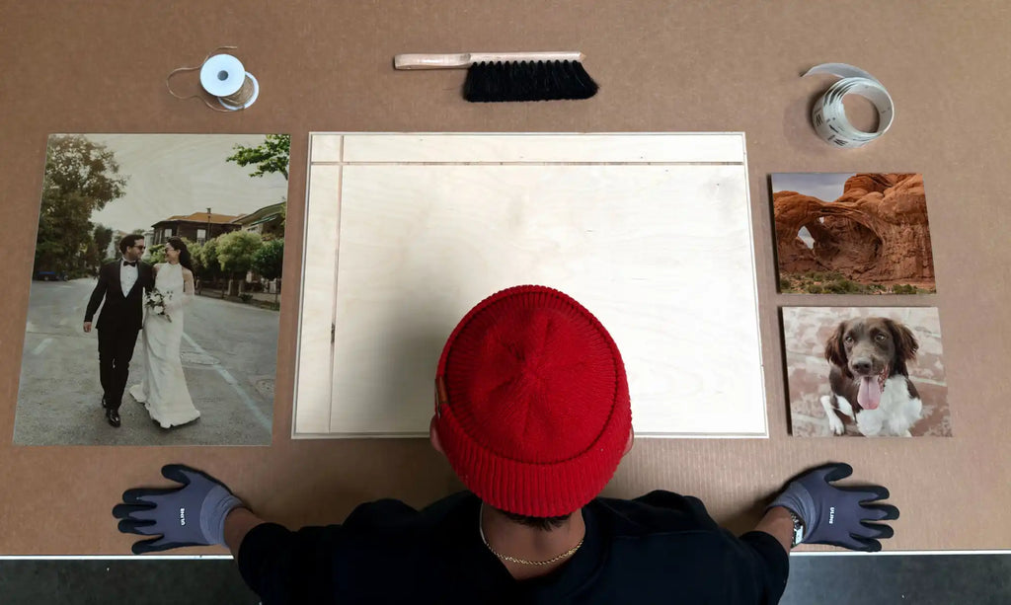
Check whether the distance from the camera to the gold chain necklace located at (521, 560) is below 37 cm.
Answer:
no
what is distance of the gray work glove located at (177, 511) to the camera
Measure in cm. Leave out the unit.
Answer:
99.5
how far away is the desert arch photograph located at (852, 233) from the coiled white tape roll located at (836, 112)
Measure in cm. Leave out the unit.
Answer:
21.1
